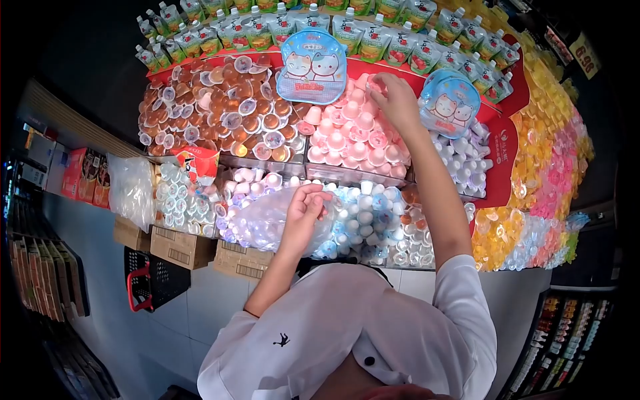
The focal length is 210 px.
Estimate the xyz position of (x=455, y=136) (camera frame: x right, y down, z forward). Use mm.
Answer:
(400, -180, 477)

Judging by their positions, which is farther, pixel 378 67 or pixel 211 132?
pixel 211 132

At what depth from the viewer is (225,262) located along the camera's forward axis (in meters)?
1.008

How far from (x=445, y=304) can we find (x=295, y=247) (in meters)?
0.284

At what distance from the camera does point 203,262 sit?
962 millimetres

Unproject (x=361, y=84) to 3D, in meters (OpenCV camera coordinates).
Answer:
(0.114, -0.295, 0.466)

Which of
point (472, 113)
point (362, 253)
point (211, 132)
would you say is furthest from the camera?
point (362, 253)

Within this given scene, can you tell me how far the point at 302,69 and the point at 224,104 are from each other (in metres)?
0.221

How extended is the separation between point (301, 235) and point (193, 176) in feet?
1.238

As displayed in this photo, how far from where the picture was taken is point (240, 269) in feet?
3.324

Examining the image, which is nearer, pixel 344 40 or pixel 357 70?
pixel 344 40

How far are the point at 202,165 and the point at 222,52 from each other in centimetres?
32.6

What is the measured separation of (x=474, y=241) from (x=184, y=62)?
1.141 meters

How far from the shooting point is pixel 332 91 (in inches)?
16.87

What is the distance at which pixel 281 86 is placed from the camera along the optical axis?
16.51 inches

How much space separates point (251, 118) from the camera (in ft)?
1.552

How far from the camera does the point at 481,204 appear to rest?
0.540m

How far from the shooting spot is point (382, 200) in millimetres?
571

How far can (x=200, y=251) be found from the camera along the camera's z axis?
913mm

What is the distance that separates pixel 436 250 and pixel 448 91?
0.359m

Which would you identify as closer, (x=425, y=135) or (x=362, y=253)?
(x=425, y=135)

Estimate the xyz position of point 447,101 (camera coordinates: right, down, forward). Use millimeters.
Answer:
(312, -232, 379)

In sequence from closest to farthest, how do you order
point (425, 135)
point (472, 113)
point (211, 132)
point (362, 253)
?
point (425, 135) → point (472, 113) → point (211, 132) → point (362, 253)
